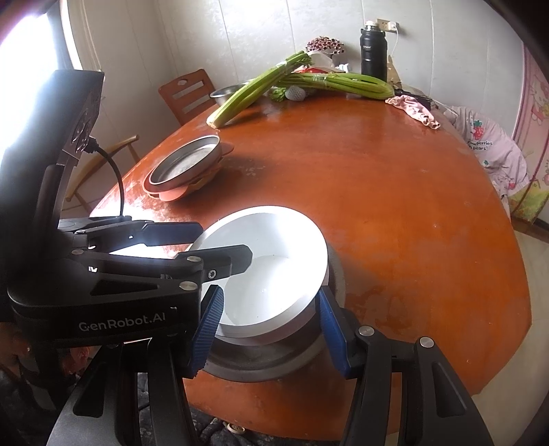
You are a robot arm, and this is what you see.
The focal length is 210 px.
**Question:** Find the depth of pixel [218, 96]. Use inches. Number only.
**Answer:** 20.8

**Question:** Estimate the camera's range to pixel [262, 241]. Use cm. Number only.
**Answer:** 17.6

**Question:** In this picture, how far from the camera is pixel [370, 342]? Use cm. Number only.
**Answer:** 6.8

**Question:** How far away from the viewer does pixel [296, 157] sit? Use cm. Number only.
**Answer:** 33.9

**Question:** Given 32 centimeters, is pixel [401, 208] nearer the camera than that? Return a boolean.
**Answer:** true

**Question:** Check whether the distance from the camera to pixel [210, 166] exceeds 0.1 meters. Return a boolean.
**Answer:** true

